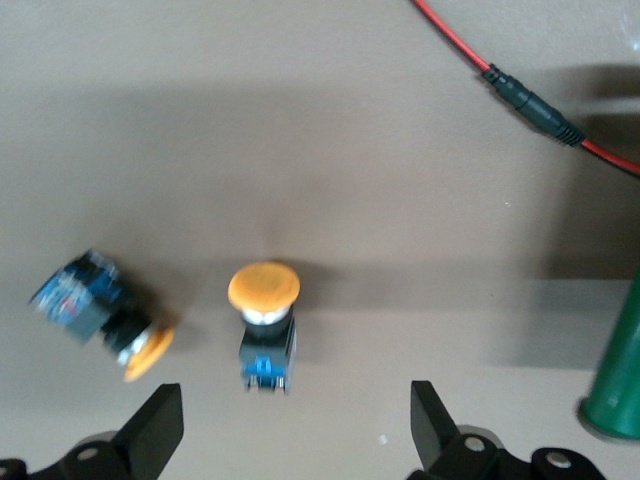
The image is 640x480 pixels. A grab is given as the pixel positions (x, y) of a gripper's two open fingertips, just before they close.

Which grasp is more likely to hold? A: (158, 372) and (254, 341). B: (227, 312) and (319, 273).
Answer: B

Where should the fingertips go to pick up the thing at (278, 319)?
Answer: [[232, 313], [311, 322]]

